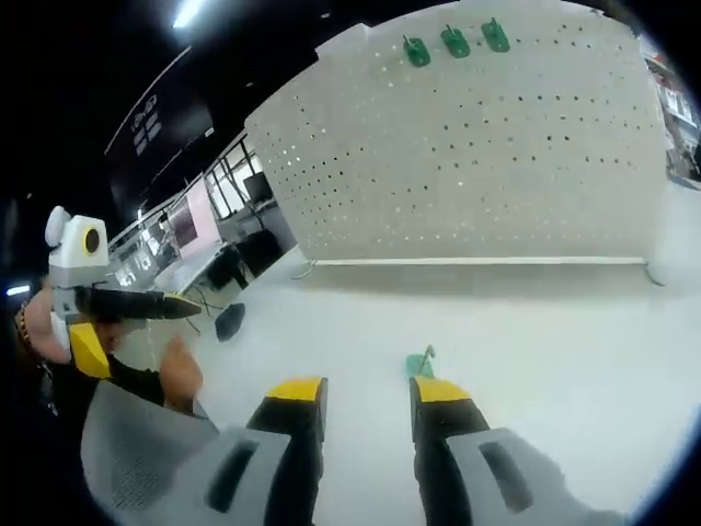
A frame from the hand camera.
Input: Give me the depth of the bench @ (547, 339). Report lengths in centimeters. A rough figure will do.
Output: ~18 cm
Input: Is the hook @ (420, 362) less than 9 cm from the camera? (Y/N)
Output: N
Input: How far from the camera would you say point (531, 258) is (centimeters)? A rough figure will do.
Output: ~27 cm
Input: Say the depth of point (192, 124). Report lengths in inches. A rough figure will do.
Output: ~15 in
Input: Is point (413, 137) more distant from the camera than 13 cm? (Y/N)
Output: Y
